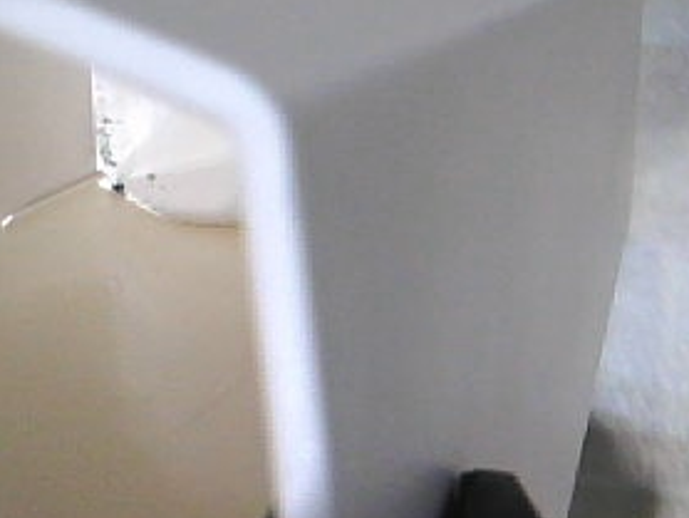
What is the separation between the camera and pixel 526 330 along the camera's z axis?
18.4cm

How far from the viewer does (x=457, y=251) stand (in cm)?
10.7

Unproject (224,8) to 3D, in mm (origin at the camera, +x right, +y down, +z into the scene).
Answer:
(-8, -18, 87)

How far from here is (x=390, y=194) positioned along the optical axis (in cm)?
9.2

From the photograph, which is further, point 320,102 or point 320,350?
point 320,102

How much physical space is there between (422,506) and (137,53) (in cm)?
5.1

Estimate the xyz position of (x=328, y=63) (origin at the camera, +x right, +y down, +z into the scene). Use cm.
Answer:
(-0.1, -1.3, 8.1)

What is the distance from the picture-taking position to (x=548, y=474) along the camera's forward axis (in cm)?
23.9

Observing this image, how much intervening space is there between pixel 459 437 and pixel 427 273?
0.101ft

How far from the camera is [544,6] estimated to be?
0.15 m

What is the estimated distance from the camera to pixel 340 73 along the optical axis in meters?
0.08

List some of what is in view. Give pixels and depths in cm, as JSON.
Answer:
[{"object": "wall", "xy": [457, 194], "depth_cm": 10.4}]

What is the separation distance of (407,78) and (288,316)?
0.02 metres

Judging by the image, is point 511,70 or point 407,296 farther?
point 511,70

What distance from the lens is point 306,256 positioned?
115mm

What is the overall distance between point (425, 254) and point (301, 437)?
1.9 centimetres

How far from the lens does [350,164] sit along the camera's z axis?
12.5cm
